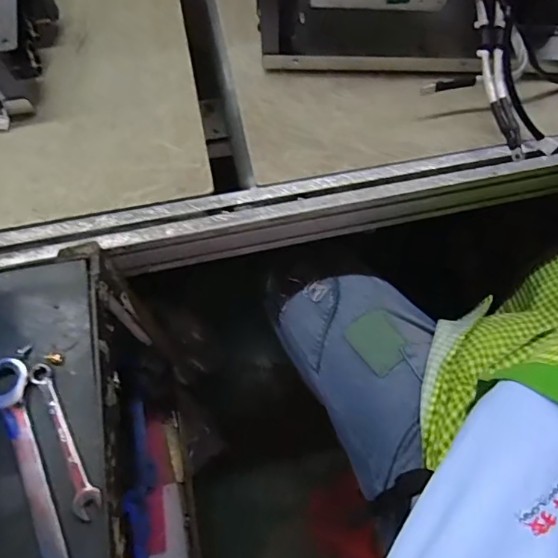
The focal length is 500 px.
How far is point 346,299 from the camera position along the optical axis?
62.0cm

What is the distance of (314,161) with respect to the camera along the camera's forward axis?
55.6cm

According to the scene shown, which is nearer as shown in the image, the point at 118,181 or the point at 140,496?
the point at 118,181

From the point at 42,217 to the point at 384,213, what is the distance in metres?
0.37

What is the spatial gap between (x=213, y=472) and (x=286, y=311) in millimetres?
539

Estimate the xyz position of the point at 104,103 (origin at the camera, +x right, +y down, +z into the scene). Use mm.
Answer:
(-200, -204, 579)

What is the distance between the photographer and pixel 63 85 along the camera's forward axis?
586 millimetres

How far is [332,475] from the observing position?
112.5cm

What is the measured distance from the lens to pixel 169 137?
0.56 m

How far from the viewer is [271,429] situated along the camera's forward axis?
1140 millimetres

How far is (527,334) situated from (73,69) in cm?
63.4

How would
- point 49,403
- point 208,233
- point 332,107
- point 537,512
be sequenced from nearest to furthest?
point 537,512 < point 49,403 < point 208,233 < point 332,107

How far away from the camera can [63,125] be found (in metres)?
0.56

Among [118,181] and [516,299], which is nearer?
[118,181]

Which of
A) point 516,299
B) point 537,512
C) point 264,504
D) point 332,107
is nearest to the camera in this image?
point 537,512

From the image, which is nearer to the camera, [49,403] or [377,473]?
[49,403]

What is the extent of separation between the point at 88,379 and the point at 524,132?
1.759ft

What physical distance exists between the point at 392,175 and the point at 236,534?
2.630 feet

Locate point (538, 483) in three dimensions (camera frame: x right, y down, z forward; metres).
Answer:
(0.112, 0.087, 0.215)

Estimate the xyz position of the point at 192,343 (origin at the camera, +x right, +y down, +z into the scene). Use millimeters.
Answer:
(-186, 136, 1138)

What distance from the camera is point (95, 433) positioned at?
0.44 m

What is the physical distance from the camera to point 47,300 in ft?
1.60

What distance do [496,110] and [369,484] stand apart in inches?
17.48
